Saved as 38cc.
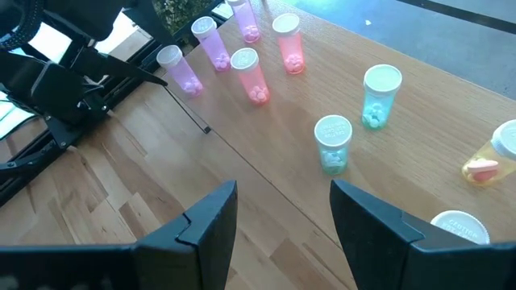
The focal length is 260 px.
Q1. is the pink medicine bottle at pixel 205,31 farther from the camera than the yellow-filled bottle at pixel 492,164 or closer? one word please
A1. farther

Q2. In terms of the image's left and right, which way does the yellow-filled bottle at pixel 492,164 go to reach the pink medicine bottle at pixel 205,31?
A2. left

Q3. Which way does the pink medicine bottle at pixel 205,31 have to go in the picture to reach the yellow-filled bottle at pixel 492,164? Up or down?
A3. down

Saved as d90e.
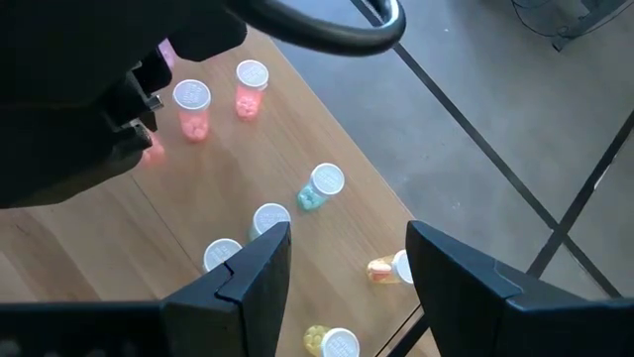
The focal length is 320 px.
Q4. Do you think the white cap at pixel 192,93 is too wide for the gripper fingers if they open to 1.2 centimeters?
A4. yes

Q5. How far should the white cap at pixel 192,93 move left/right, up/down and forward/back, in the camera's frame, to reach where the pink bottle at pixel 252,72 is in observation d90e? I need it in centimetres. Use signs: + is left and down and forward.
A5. -4.0, -2.4, 2.4

